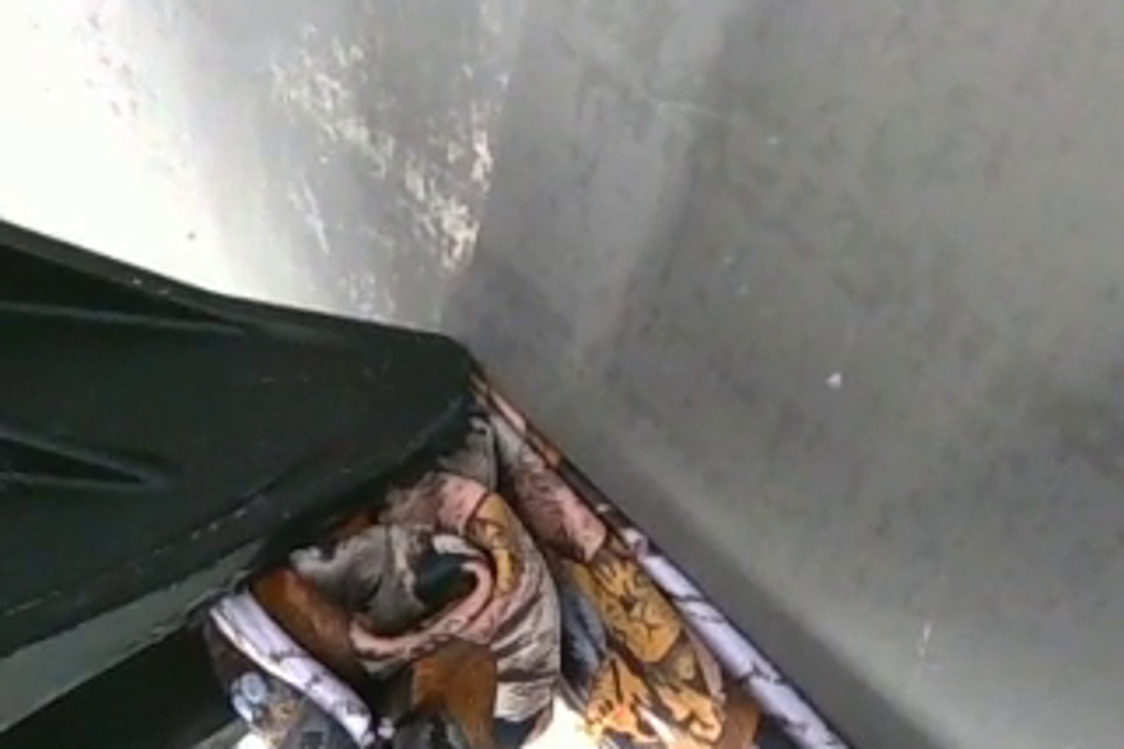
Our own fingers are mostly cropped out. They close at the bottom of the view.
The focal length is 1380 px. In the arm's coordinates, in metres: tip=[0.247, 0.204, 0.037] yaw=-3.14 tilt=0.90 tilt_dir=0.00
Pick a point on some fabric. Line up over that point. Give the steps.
Fabric: pixel (495, 593)
Spot straight below the gripper: (532, 621)
Offset right in the image ~ 0.000 m
Offset up in the image ~ 0.010 m
Image right, in the arm's axes = (cos(yaw), sin(yaw)) = (cos(-3.14), sin(-3.14)) = (-1.000, -0.002)
Image up, in the arm's axes = (-sin(yaw), cos(yaw)) = (0.002, -1.000)
Move = offset right * image right + offset up * image up = 0.000 * (-1.000, -0.002) + 0.010 * (0.002, -1.000) = (0.000, -0.010) m
New position = tip + move = (0.247, 0.204) + (0.000, -0.010) = (0.247, 0.194) m
Length of the move = sqrt(0.000**2 + (-0.010)**2) = 0.010 m
Already lined up (within 0.02 m)? 0.010 < 0.02, so yes
